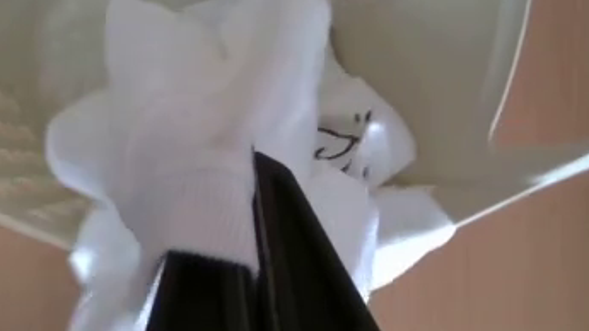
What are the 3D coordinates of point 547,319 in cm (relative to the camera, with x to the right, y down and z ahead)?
(29.2, 18.3, 70.0)

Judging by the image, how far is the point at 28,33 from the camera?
0.53m

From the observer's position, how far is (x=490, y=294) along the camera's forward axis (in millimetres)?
690

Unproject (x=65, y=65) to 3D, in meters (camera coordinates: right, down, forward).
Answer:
(-0.235, -0.104, 0.552)

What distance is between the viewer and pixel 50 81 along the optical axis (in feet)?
1.78

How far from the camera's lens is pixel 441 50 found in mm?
443

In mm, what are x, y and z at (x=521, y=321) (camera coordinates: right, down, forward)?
(262, 184, 693)

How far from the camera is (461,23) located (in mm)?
434

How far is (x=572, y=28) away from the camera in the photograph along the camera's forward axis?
2.439ft

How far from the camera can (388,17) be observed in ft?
1.68

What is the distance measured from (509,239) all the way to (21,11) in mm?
598

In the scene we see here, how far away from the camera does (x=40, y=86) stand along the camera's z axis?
53.4 centimetres

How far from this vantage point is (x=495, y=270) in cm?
69.4
